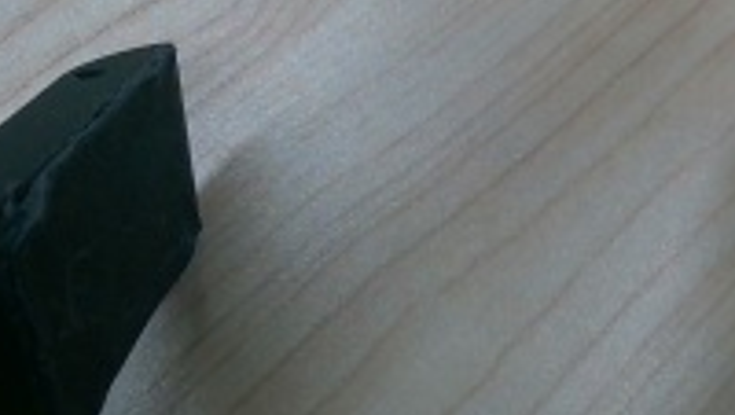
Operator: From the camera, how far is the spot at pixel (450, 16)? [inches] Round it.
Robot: Maybe 5 inches.
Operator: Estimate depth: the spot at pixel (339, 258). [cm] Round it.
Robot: I'd estimate 11 centimeters.
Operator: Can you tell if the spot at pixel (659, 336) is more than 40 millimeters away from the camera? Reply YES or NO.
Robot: YES
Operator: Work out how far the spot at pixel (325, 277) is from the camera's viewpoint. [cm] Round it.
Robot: It's about 11 centimeters away.
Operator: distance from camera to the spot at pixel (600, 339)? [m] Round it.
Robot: That's 0.10 meters.
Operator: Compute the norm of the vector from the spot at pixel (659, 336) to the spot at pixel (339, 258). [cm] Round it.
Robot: My estimate is 4 centimeters.
